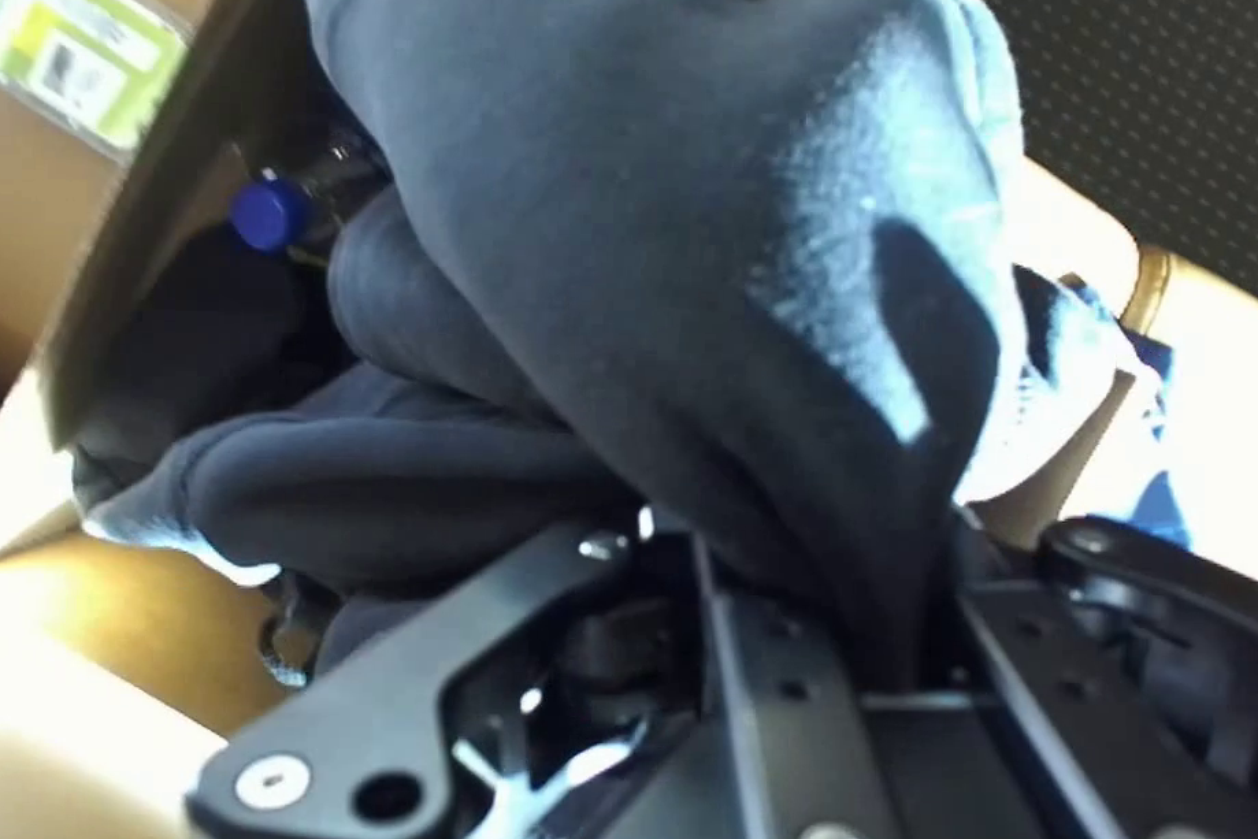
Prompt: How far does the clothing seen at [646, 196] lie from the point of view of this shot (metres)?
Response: ~0.112 metres

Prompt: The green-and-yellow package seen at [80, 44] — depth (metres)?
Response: ~0.610 metres

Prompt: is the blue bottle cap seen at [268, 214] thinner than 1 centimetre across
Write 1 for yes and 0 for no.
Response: 0

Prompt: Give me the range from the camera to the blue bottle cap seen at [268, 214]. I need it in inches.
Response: ~17.6 inches

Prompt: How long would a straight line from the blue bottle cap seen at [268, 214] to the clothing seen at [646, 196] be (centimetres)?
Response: ~37.3 centimetres

